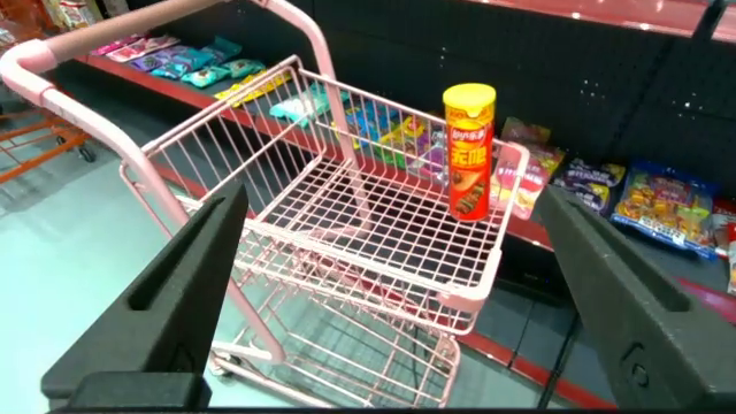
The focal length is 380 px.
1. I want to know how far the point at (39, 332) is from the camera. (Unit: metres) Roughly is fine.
~1.19 metres
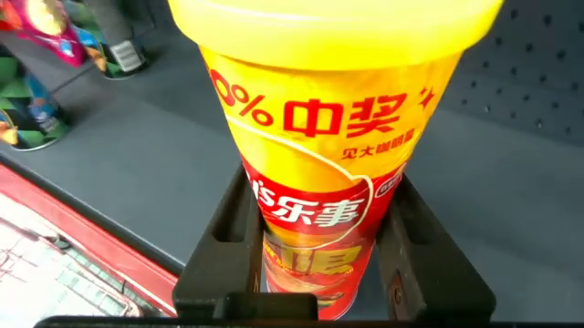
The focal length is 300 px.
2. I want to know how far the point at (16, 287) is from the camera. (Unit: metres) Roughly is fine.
~1.13 metres
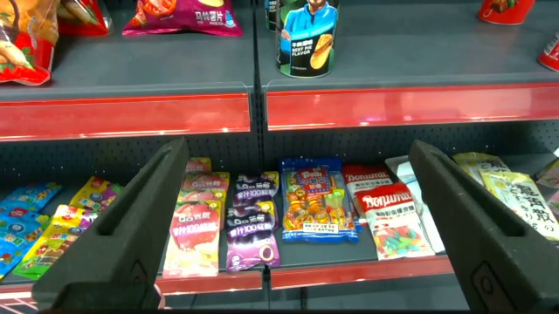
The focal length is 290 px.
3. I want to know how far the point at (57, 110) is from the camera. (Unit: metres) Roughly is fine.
~0.28 metres
